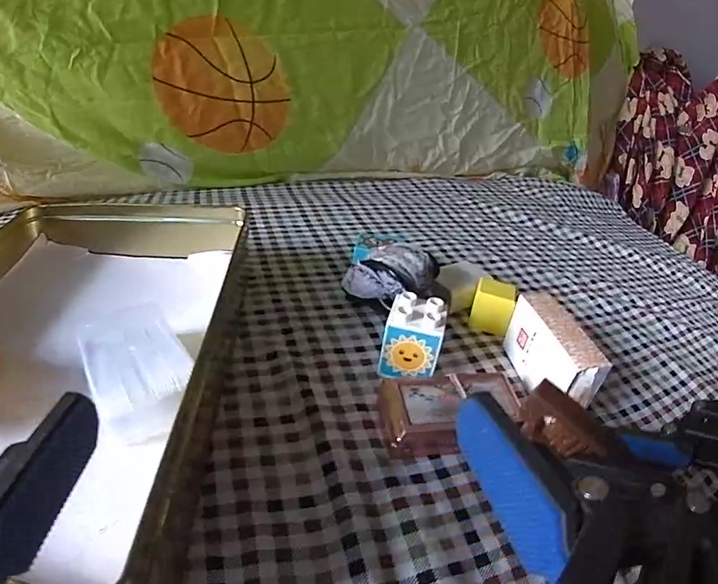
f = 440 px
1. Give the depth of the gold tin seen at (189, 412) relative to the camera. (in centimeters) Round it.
15 centimetres
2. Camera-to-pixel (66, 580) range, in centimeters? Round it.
11 centimetres
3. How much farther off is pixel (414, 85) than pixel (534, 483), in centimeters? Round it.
44 centimetres
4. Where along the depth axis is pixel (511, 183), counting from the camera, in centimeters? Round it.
62 centimetres
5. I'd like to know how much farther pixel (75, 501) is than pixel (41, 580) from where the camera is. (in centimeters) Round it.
3 centimetres
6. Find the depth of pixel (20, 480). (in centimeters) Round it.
6 centimetres
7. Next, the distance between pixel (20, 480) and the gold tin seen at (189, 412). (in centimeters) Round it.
9 centimetres
